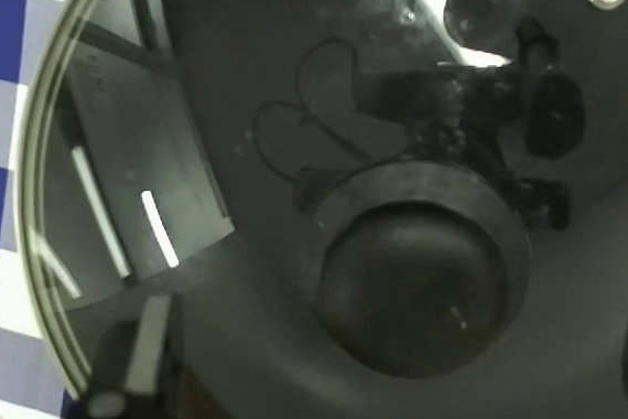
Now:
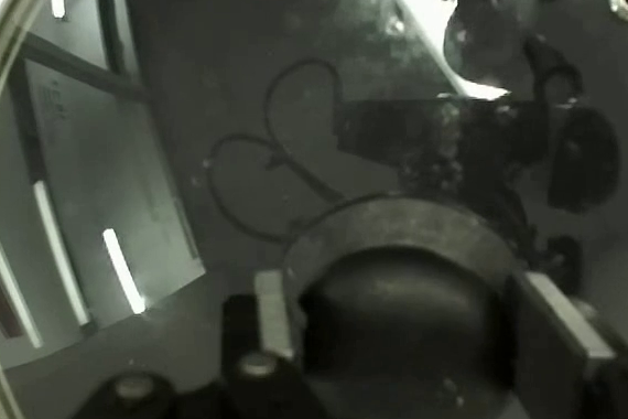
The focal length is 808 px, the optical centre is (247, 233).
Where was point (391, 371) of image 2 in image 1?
[390, 305]
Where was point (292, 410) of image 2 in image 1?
on the gripper
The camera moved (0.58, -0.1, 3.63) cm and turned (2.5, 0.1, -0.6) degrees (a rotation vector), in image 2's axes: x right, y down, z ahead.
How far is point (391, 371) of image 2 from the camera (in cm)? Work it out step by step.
In image 1: (390, 305)
Lens distortion: small
Without the rotation = (390, 305) rotated by (-2.5, -0.1, 0.6) degrees = (388, 342)
Shift in y = 342 − 371 = -29 px
Pixels from centre = 342 − 233 = 109 px
Depth = (focal length × move down − pixels from centre × move ahead) ÷ shift = (808 × (-0.1) − 109 × 3.63) ÷ (-29) = (-80.8 − 395.67) ÷ (-29) = -476.47 ÷ (-29) = 16.4 cm
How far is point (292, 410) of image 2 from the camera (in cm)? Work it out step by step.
In image 1: it moves with the camera, so can't triangulate
Depth ≈ 11.4 cm
